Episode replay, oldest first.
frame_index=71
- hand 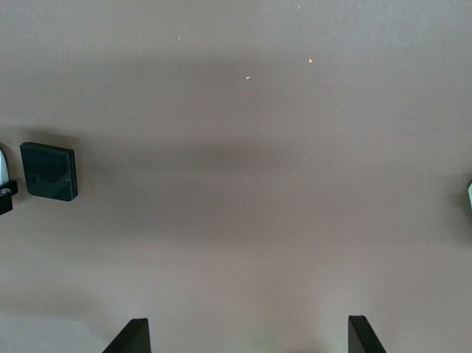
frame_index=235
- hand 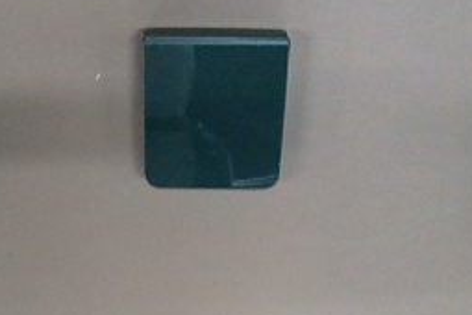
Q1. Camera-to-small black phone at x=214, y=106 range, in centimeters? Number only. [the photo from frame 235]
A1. 36.1

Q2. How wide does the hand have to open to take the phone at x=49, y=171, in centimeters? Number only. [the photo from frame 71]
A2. 7.8

